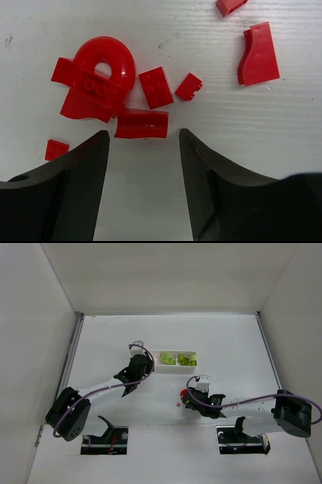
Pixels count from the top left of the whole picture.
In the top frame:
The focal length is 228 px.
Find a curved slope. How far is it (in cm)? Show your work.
Position in the image: (259, 55)
Edges: (249, 29), (260, 82)
Size in pixels = √((260 − 249)² + (82 − 29)²) = 54 px
True size ≈ 3.1 cm
Depth = focal length × true size / size in pixels = 228 × 3.1 / 54 = 13.1 cm
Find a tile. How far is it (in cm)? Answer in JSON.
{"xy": [56, 149], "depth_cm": 16.7}
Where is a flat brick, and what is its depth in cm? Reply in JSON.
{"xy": [156, 88], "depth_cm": 14.2}
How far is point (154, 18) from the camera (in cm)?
14.5
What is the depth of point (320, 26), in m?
0.131
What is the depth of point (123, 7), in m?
0.147
